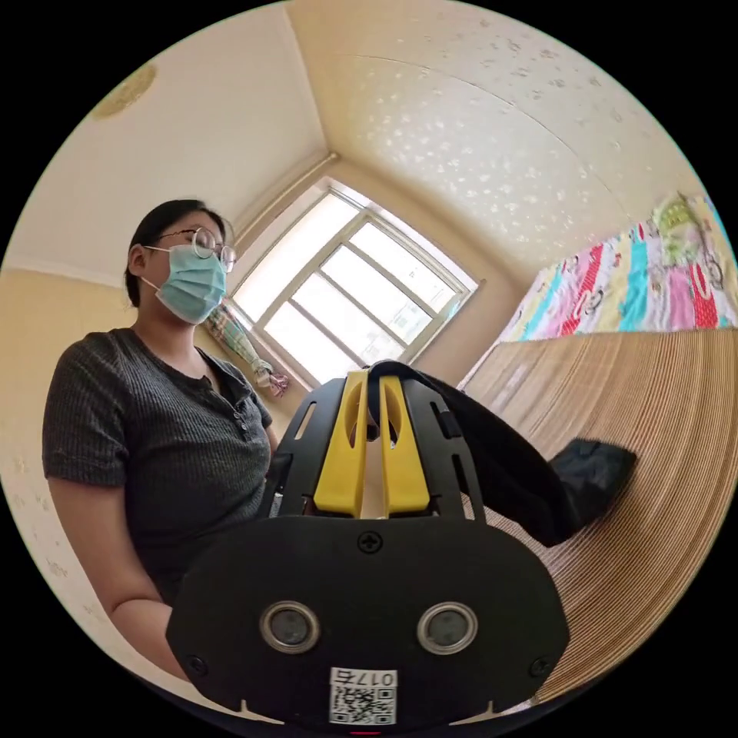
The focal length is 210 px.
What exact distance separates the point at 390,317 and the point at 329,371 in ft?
2.546

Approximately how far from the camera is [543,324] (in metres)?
0.860

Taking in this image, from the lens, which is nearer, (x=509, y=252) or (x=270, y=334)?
(x=509, y=252)

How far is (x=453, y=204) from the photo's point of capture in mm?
1374

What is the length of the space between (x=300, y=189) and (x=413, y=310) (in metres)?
1.842

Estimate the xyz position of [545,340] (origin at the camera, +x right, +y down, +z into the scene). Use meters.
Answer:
(0.799, -0.159, 0.772)

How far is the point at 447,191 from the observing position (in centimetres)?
129.8

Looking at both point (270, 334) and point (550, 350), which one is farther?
point (270, 334)

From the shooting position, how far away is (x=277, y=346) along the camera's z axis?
2042mm

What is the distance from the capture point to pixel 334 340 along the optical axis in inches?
79.24

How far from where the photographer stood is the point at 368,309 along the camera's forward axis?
197.0 centimetres

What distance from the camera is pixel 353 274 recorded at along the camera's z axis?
1984mm

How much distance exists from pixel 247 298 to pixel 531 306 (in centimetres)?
269.3

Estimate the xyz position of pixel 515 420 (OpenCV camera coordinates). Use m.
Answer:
(0.532, 0.162, 0.666)

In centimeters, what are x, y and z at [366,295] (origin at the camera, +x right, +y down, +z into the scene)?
(-2.5, -76.9, 197.2)

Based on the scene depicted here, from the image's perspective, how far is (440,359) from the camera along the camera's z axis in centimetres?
178.9

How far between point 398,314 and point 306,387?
3.615 feet

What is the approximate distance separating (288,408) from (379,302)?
52.97 inches

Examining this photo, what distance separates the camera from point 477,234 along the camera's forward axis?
1.501 metres

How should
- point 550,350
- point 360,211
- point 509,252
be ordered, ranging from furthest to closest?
point 360,211
point 509,252
point 550,350

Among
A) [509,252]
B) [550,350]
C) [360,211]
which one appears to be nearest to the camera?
[550,350]

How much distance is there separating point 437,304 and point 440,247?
0.537 m
